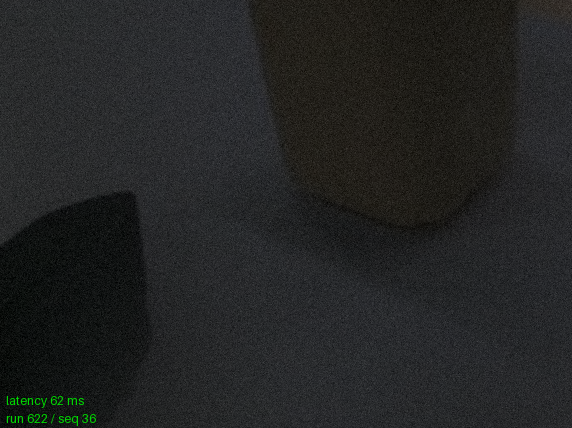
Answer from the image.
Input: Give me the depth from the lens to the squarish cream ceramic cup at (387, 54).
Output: Around 0.232 meters.
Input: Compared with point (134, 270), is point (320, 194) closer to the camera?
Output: No.
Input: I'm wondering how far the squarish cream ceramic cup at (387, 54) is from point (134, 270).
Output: Around 0.160 meters.
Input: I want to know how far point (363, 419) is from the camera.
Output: Around 0.224 meters.
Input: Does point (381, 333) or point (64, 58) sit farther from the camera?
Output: Point (64, 58).
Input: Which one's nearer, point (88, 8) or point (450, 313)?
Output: Point (450, 313).
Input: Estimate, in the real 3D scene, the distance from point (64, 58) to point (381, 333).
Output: Around 0.318 meters.
